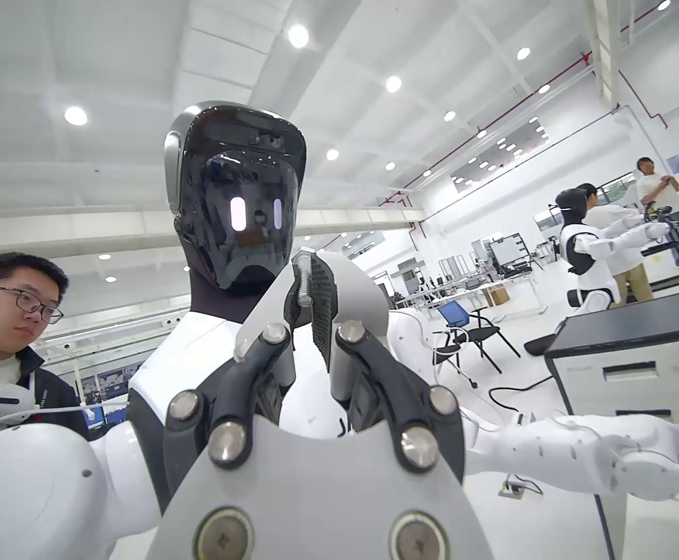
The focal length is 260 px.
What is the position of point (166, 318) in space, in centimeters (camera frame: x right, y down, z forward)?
(-322.8, 93.8, 517.8)

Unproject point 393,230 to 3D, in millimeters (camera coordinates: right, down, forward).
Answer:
(1837, -1116, 6880)

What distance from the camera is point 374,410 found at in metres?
0.07

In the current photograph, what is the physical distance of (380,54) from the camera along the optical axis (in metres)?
3.32

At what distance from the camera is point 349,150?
4.85m

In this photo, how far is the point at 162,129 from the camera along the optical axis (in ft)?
10.83

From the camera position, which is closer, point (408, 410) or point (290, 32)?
point (408, 410)

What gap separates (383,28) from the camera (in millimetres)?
3022

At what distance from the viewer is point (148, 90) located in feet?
9.32

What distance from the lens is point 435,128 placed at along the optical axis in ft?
16.30

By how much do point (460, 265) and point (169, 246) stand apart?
580.2 cm

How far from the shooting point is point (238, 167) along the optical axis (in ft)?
0.90

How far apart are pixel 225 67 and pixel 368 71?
6.410ft

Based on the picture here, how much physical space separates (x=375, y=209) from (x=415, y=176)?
1314 mm

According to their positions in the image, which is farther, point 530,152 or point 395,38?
point 530,152

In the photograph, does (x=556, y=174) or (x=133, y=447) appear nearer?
(x=133, y=447)

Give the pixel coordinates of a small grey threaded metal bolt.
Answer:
(302,287)

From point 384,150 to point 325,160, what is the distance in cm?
126.4
